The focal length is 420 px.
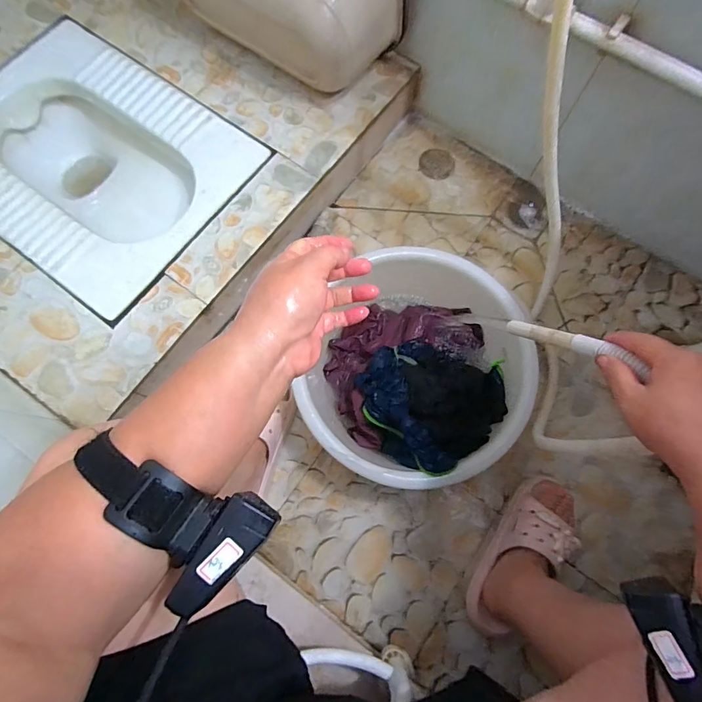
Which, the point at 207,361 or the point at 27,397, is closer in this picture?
the point at 207,361

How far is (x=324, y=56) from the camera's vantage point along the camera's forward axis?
2.236 feet

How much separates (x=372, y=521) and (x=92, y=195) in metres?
0.86

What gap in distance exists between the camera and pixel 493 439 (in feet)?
2.00

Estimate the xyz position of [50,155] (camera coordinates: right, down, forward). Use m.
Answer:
(-0.644, -0.419, 0.895)

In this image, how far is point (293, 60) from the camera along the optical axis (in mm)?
706

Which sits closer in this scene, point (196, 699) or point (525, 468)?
point (196, 699)

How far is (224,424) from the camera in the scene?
242 millimetres

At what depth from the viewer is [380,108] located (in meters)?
0.79

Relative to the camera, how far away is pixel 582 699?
1.056ft

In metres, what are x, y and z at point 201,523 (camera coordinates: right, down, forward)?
(-0.085, 0.099, 0.239)

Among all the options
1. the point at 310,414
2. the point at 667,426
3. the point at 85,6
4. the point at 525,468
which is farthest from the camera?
the point at 85,6

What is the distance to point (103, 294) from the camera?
2.230 ft

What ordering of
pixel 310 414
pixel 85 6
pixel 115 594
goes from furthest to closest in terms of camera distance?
pixel 85 6
pixel 310 414
pixel 115 594

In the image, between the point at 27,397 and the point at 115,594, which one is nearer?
the point at 115,594

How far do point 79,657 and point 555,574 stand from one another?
0.61m

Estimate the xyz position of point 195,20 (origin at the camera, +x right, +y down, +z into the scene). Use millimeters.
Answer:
(-311, -659, 835)

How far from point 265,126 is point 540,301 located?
611 millimetres

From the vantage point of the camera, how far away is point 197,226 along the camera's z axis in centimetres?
73.0

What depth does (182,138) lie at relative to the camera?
30.15 inches

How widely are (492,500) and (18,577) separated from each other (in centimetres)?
66.0

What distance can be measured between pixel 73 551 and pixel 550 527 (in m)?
0.62

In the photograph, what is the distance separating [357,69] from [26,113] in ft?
2.15
